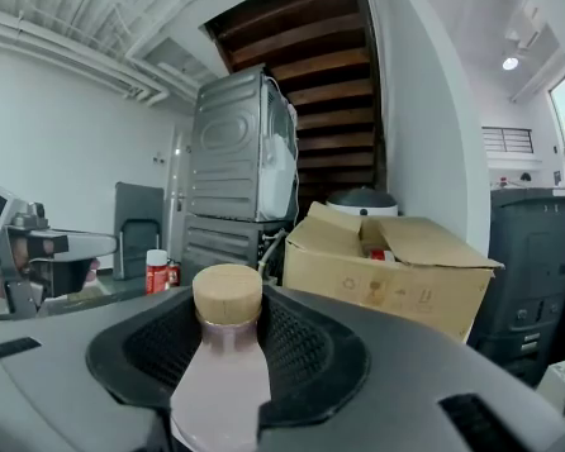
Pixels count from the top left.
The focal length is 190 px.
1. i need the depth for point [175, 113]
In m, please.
2.12
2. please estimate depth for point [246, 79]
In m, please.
0.82
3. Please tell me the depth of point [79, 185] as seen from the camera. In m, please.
1.23
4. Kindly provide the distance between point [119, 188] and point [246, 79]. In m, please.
1.72
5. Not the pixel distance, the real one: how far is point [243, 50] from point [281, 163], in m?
1.27
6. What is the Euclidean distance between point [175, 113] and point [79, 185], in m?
1.65
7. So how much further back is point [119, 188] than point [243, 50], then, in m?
0.28
